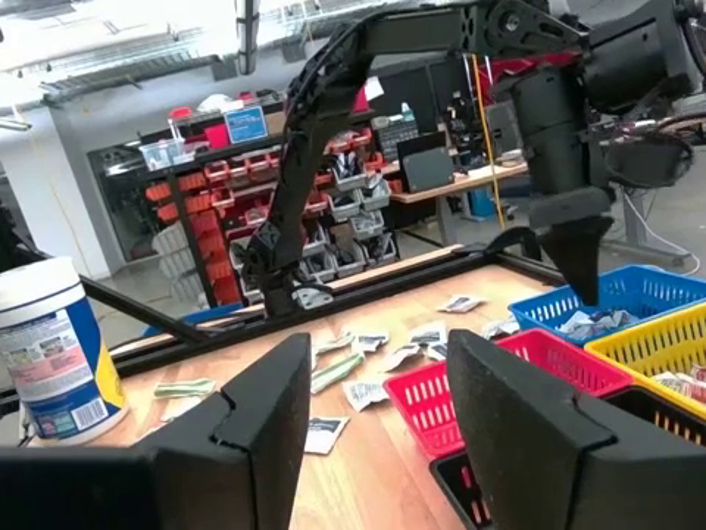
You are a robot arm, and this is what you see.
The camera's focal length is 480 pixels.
### Which is farther from the spot the photo was taken from, the point at 493,370 or the point at 262,348?
The point at 262,348

### Is the point at 368,357 less than 400 millimeters away from where the picture was taken?
No

### The point at 619,399 or the point at 437,103, farther from camera?
The point at 437,103

### Seen from the camera, which is farther off, the point at 172,203 or the point at 80,143?
The point at 80,143

### Measure how far the point at 368,357 and the point at 437,103 are from each other.
4779 millimeters

